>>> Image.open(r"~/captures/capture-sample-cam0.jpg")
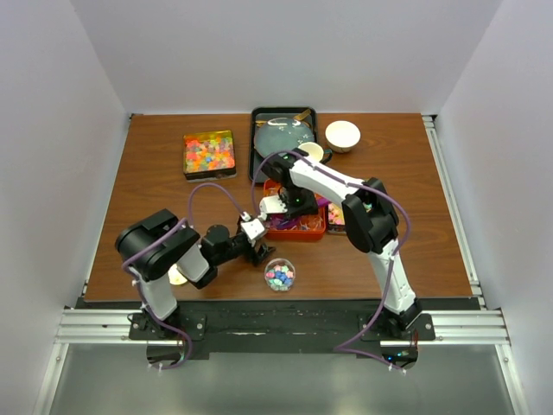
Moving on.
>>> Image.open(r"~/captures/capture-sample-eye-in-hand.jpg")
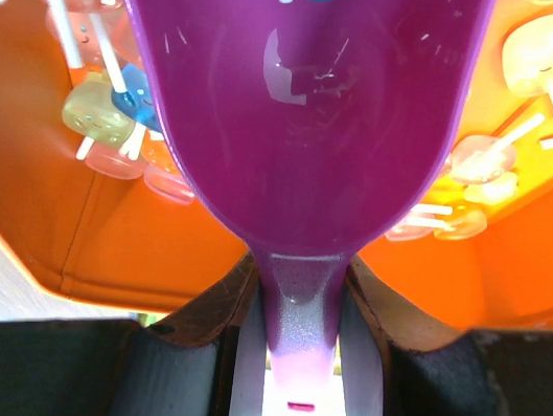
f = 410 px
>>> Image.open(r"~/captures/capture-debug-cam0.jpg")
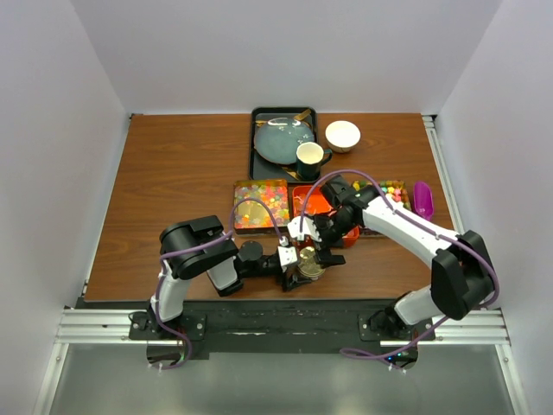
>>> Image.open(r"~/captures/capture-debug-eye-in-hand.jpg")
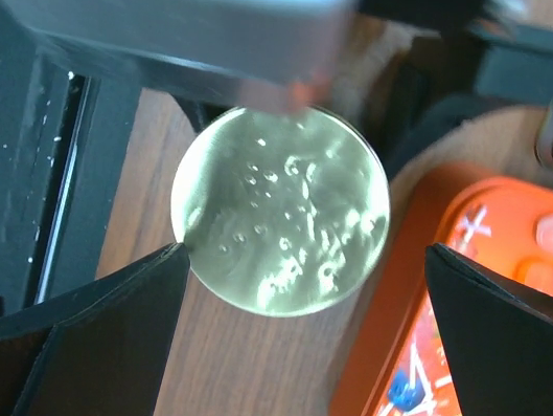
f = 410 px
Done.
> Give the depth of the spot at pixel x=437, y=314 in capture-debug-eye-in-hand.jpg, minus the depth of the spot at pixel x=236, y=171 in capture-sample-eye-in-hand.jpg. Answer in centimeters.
4.3 centimetres
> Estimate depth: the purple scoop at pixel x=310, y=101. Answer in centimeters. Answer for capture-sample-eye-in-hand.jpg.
9.1 centimetres
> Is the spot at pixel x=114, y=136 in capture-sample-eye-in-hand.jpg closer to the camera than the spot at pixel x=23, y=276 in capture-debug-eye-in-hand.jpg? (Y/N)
Y
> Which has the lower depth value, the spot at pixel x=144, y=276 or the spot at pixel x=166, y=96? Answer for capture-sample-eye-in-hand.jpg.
The spot at pixel x=166, y=96
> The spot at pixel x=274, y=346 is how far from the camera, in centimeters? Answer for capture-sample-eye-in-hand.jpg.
11.1 centimetres
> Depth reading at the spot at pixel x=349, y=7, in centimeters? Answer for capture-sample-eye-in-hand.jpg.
8.1 centimetres
